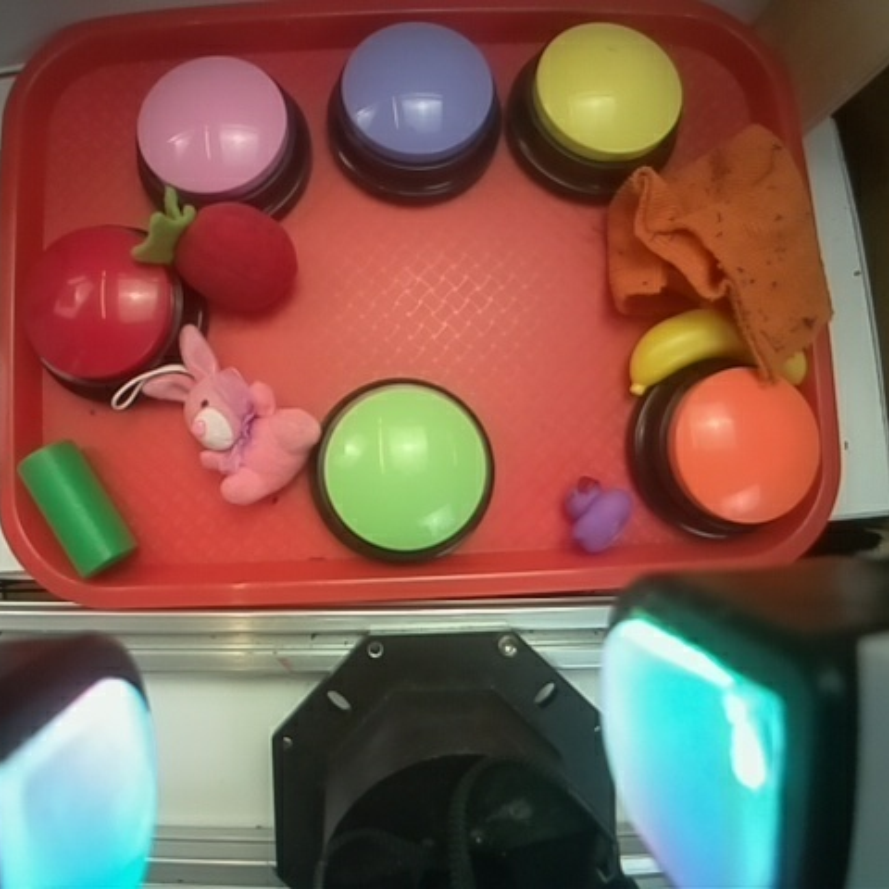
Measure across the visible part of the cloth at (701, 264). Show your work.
Actual size: about 9.5 cm
Endpoints: (611, 281), (816, 243)
Size in the image = sqrt((816 - 611)^2 + (281 - 243)^2) = 208 px
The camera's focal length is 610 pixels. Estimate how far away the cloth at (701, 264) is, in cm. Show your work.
Depth = focal length * actual size / size in the image = 610 * 9.5 / 208 = 27.9 cm
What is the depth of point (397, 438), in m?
0.273
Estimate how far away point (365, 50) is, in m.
0.284
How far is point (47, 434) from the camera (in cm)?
30.9
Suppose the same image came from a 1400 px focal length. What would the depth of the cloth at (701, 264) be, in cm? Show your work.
Depth = focal length * actual size / size in the image = 1400 * 9.5 / 208 = 63.9 cm
